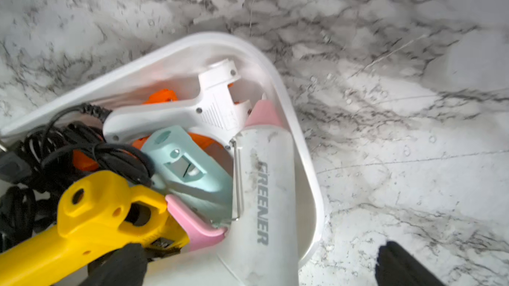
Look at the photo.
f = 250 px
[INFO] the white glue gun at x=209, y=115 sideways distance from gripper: left 4.0 cm
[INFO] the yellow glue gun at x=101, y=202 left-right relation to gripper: left
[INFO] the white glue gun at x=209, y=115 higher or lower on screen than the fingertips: higher
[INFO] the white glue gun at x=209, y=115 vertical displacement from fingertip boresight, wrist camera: up 0.7 cm
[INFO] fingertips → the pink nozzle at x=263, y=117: 8.8 cm
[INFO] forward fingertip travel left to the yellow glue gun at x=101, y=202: 3.9 cm
